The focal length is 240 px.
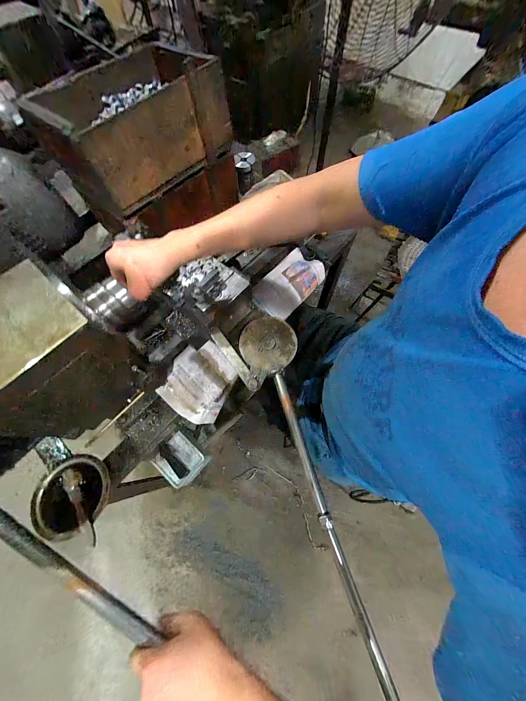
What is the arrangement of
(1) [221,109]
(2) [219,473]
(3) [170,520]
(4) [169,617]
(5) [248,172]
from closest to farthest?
(4) [169,617]
(1) [221,109]
(5) [248,172]
(3) [170,520]
(2) [219,473]

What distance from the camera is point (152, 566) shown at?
1.021 m

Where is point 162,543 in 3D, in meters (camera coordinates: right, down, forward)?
(-0.428, 0.823, 1.043)

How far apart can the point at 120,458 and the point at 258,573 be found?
921mm

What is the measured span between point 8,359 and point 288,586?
1.258 m

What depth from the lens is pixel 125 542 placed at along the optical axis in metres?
1.031

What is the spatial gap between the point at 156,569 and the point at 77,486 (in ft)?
2.840

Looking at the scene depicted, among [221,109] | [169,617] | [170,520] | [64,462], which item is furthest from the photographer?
[170,520]

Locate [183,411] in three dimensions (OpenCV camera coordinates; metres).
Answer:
(-0.184, 0.141, 0.565)

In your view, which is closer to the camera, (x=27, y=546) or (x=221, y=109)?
(x=27, y=546)

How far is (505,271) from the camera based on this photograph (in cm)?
32.8

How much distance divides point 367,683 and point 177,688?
1.087 metres

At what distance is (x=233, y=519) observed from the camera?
1.108 meters

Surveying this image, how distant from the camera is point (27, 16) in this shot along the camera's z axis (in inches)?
29.69

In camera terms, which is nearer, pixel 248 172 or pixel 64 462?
pixel 64 462

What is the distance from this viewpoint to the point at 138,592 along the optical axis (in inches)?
38.11

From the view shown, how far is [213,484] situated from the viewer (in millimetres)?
1204

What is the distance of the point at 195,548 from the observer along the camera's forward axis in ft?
3.483

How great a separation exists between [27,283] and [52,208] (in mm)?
320

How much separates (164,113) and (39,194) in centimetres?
30.5

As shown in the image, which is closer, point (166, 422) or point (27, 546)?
point (27, 546)

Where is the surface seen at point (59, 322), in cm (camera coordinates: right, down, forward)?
(-25.3, -3.4, 30.4)

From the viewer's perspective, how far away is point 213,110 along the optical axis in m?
0.560
